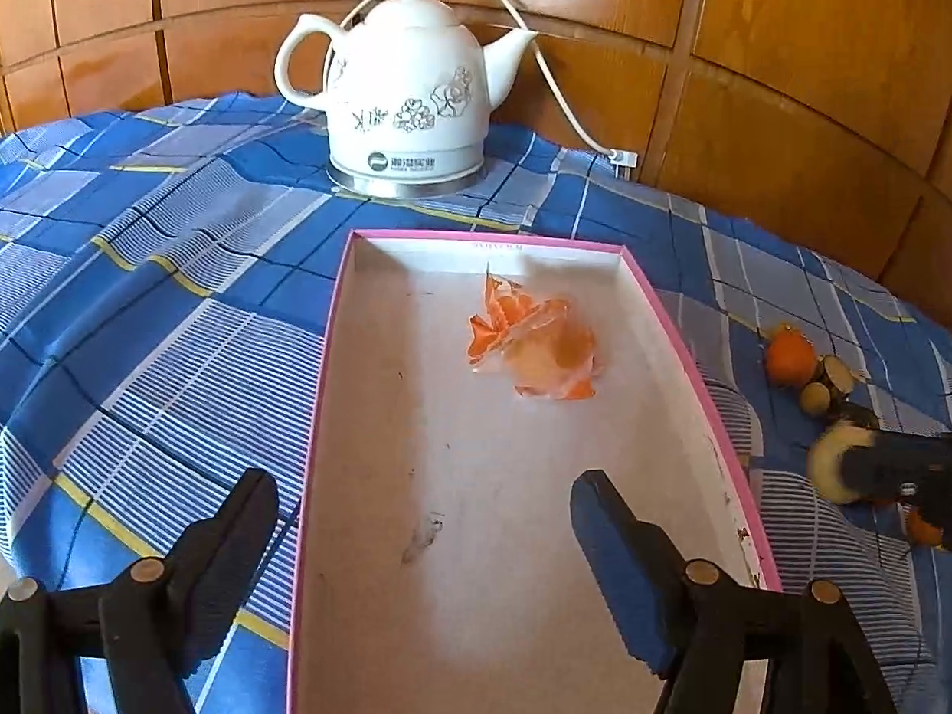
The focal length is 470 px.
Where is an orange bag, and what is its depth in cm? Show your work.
Position in the image: (547, 350)
Endpoints: (470, 321), (598, 366)
Size in the image = √((598 - 470)² + (366 - 321)²) = 136 px
True size ≈ 6.2 cm
Distance = focal length × true size / size in the image = 470 × 6.2 / 136 = 21.4 cm
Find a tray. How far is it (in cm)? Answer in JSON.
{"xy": [462, 665], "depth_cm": 14.3}
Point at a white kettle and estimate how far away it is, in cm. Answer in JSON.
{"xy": [407, 98], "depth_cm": 33.3}
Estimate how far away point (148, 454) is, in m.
0.199
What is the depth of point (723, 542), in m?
0.169
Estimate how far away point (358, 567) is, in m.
0.169
